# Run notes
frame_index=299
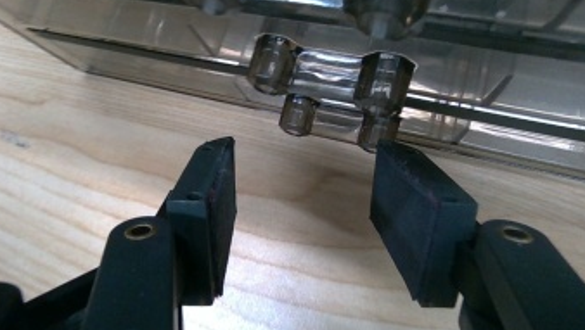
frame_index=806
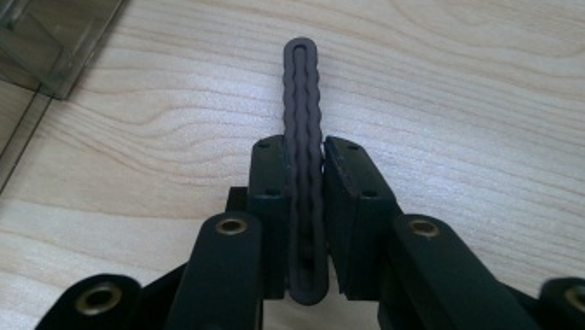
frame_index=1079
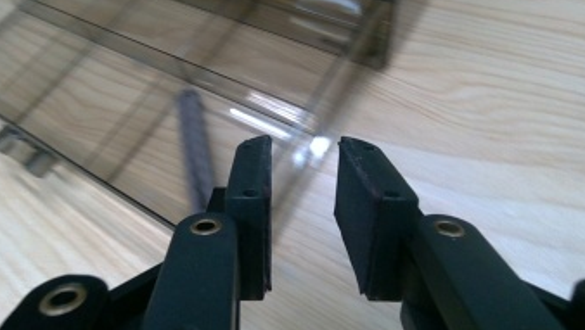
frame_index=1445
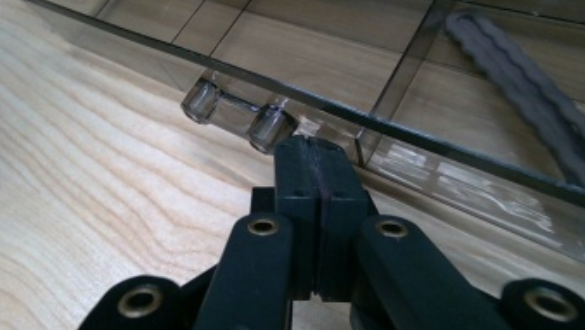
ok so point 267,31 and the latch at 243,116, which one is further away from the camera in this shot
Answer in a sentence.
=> The farther one is point 267,31.
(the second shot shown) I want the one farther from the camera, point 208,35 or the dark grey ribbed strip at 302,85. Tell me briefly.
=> Farther: point 208,35
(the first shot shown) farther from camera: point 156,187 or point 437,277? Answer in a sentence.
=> My answer is point 156,187.
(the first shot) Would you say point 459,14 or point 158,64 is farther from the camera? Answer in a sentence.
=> Point 158,64 sits farther back.
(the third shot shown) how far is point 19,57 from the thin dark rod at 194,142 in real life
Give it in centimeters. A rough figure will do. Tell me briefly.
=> About 14 cm.
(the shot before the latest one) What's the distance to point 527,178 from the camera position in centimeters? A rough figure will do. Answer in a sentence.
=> The depth is 15 cm.
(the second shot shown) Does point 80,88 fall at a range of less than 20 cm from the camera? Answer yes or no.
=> Yes.
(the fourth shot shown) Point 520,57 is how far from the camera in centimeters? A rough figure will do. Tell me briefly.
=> Somewhere near 10 cm.
